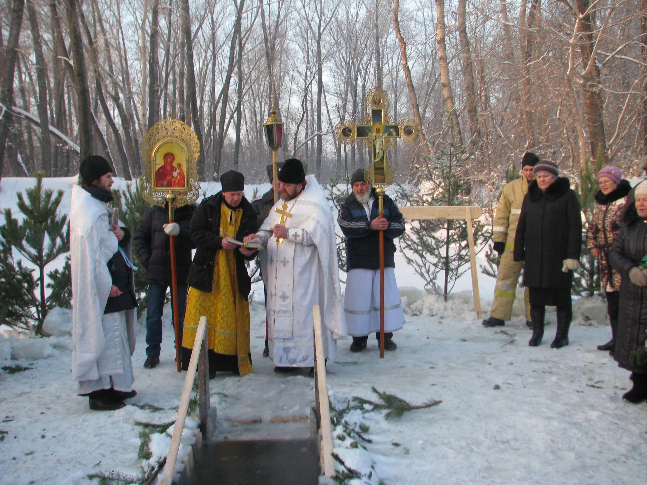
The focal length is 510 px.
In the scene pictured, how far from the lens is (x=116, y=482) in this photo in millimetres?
2762

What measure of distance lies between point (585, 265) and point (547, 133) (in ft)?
29.2

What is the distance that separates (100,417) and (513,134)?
14389mm

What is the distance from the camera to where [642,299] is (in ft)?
11.5

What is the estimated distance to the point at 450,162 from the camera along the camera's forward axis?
734 cm

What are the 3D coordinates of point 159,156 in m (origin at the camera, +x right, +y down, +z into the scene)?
(-1.55, -0.82, 4.84)

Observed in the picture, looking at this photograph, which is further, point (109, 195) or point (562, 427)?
point (109, 195)

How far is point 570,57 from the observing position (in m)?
9.84

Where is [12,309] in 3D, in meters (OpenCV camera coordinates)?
(-3.47, 0.75, 5.72)

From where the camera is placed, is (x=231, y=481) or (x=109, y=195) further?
(x=109, y=195)

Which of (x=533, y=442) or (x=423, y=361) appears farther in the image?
(x=423, y=361)

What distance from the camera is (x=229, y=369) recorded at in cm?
458

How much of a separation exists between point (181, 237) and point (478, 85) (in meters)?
15.7

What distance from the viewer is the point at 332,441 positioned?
9.21 feet

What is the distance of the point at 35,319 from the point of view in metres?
5.90

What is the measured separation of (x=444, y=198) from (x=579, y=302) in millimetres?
2286

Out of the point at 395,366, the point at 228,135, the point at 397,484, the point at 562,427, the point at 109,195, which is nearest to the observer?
the point at 397,484

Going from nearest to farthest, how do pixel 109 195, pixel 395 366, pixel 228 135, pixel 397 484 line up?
1. pixel 397 484
2. pixel 109 195
3. pixel 395 366
4. pixel 228 135

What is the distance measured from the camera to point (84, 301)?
3.69m

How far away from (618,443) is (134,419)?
316cm

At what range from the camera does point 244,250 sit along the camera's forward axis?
14.4 feet

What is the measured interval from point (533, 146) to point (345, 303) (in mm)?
10876

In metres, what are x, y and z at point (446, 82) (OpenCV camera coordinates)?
(3.41, -4.45, 14.20)
